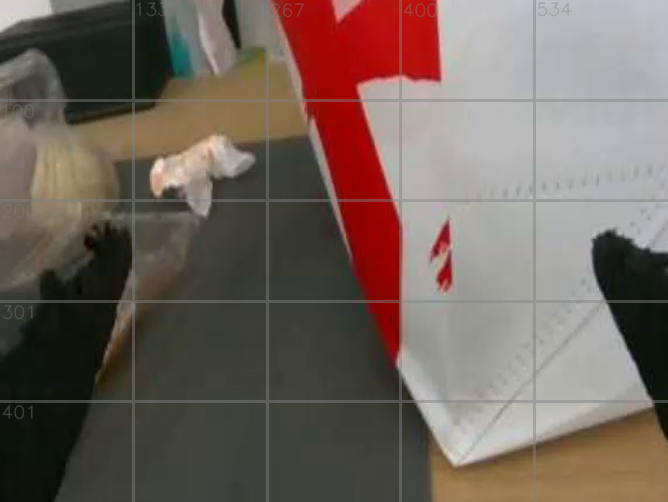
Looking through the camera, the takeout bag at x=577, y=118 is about 0.214 m away.
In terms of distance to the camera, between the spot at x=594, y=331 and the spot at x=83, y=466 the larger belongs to the spot at x=83, y=466.
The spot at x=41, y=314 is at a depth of 0.095 m.
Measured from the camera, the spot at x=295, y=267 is 0.417 m away.
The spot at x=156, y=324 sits 0.385 m from the camera.
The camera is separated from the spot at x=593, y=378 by 0.243 m.
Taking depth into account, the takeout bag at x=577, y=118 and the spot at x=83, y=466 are 0.273 m apart.
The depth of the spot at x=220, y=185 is 0.525 m.
